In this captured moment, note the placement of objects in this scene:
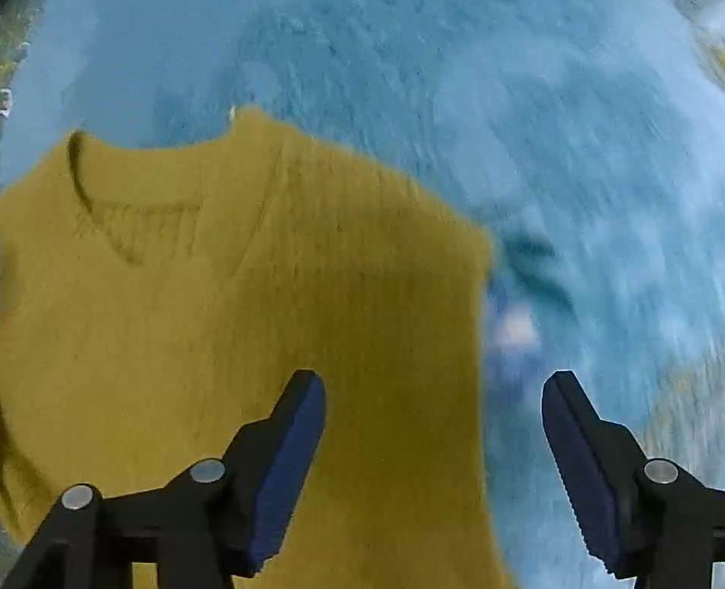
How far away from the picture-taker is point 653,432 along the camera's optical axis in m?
0.157

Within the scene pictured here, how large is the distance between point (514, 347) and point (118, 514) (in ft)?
0.461

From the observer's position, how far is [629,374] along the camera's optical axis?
158mm

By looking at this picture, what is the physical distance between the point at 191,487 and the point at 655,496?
81 millimetres

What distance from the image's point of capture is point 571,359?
0.162 m

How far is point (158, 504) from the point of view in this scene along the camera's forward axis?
0.241ft

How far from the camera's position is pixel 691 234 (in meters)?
0.149

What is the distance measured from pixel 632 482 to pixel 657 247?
0.386 ft

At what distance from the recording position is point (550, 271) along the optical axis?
0.538 ft

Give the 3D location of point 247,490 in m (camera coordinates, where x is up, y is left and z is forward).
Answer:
(-0.035, 0.021, 0.078)

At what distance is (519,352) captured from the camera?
0.166 metres

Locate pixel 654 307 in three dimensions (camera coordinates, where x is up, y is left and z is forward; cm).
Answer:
(-0.7, -11.0, 15.5)

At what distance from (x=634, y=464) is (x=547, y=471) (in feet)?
0.327

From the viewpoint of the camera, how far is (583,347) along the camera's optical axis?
161 millimetres
